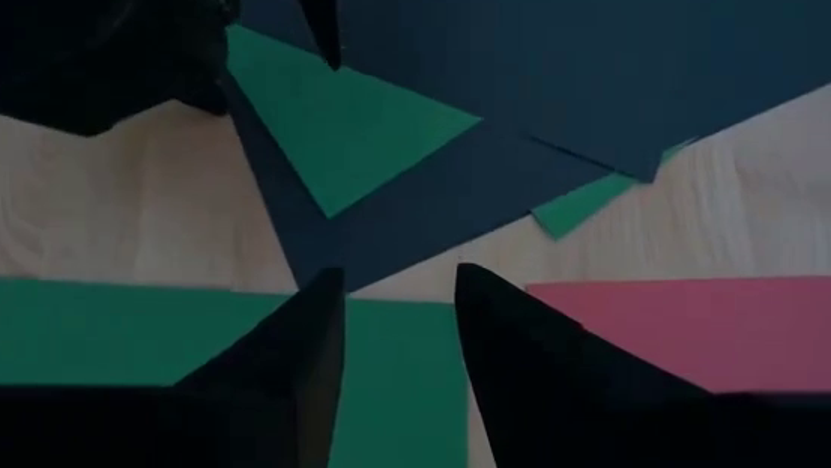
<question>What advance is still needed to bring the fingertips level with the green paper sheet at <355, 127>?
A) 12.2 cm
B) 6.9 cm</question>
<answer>A)</answer>
